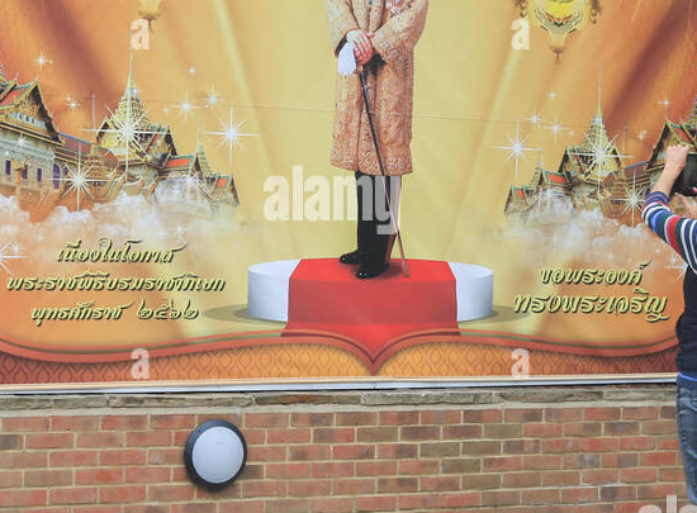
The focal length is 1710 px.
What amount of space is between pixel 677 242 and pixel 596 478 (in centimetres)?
341

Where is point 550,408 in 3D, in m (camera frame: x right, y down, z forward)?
(1.23, 0.93, 10.43)

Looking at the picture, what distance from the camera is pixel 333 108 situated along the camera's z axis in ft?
32.2

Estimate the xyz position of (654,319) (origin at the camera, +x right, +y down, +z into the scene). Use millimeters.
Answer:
(1931, 400, 10815)

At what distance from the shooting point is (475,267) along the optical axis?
10.2 metres

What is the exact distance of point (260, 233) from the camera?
379 inches

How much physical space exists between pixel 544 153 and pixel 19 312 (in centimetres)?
333

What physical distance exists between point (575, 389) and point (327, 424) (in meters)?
1.69

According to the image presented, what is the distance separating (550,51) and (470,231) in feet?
4.04

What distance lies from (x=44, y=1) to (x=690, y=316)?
387 centimetres

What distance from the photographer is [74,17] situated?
919 centimetres

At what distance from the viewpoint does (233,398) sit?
9.61 meters

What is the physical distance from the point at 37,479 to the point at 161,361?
93cm

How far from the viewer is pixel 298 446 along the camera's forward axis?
9.78 metres

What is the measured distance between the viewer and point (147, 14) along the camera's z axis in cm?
938

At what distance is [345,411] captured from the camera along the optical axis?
9.87 metres

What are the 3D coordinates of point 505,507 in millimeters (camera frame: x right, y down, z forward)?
(942, 1511, 10311)

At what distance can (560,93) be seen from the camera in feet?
34.2
